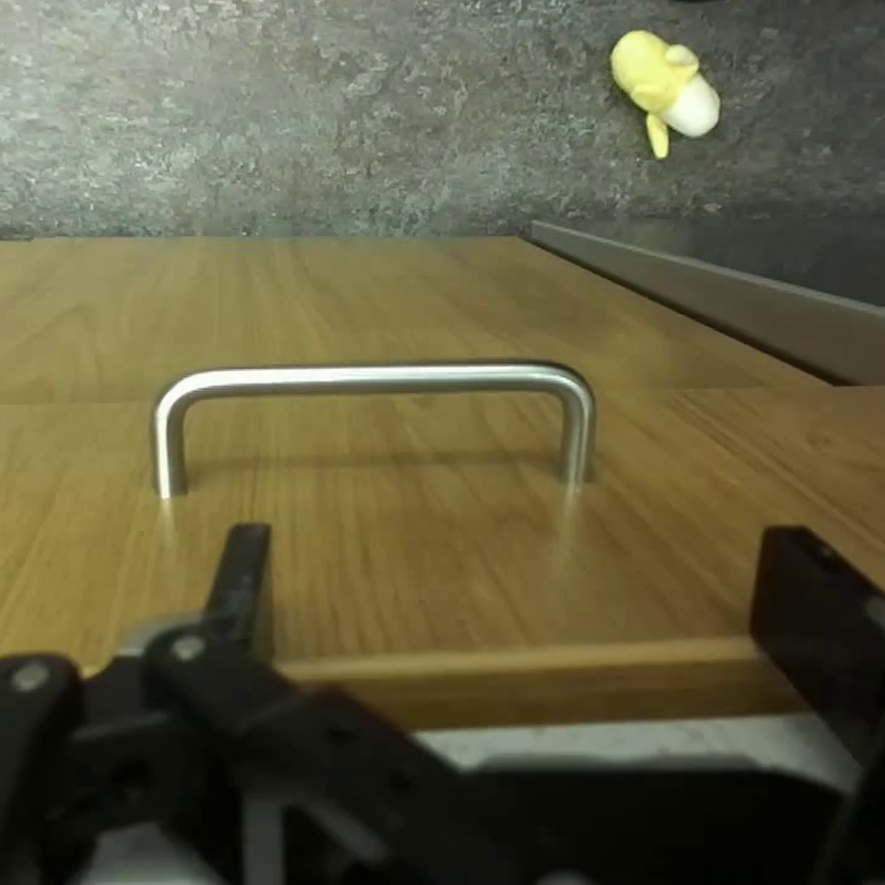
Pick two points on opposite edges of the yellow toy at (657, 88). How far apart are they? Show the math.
Physical span ≈ 7.0 cm
Opposite edges: (632, 102), (699, 67)
Span in the image = sqrt((699 - 632)^2 + (102 - 67)^2) = 76 px
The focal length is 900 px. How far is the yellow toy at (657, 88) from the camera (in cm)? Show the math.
Depth = focal length * physical span / span in the image = 900 * 7.0 / 76 = 82.9 cm
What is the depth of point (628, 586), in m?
0.177
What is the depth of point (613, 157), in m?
0.918
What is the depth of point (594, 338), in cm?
47.1
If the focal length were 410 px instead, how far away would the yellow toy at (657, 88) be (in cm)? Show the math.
Depth = focal length * physical span / span in the image = 410 * 7.0 / 76 = 37.8 cm
